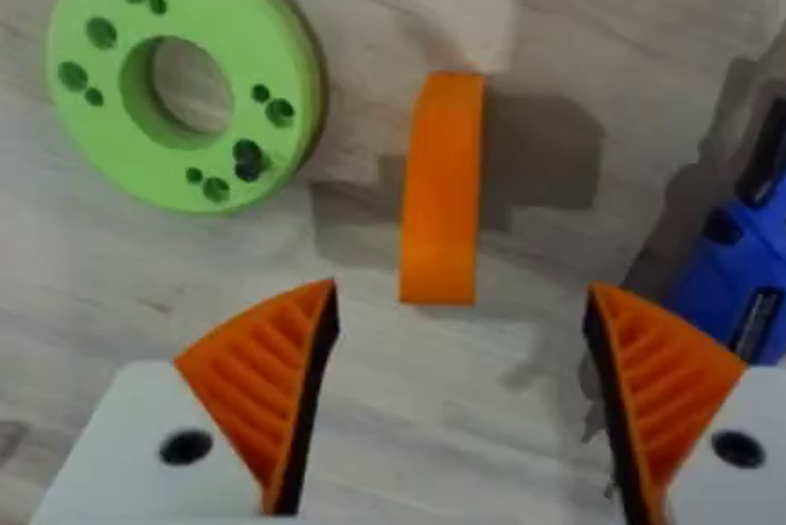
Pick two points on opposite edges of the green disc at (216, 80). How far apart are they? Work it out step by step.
True span: about 9.0 cm
Edges: (49, 80), (320, 80)
Apparent span = 320 - 49 = 271 px
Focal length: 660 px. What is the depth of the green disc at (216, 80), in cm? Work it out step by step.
Distance = focal length * true span / apparent span = 660 * 9.0 / 271 = 21.9 cm
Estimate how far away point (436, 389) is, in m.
0.303
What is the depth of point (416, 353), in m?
0.293
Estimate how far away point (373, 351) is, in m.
0.294
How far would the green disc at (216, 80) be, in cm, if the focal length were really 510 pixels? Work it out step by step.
Distance = focal length * true span / apparent span = 510 * 9.0 / 271 = 16.9 cm
